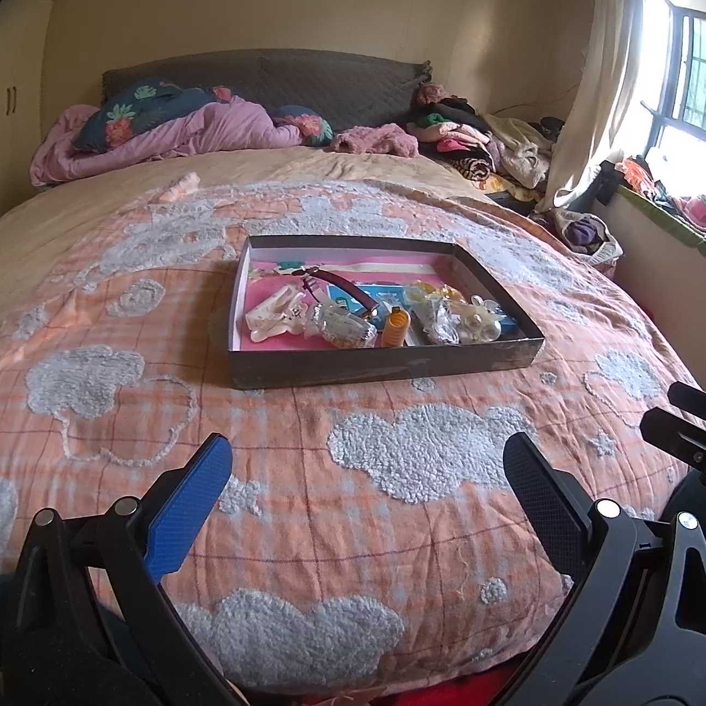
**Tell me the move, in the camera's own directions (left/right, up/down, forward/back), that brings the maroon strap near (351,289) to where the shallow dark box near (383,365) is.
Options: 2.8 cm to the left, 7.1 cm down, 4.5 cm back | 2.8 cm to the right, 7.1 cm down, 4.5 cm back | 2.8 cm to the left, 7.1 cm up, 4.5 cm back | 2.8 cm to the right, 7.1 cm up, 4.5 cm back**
2.8 cm to the right, 7.1 cm down, 4.5 cm back

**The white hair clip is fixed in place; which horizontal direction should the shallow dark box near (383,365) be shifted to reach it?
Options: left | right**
left

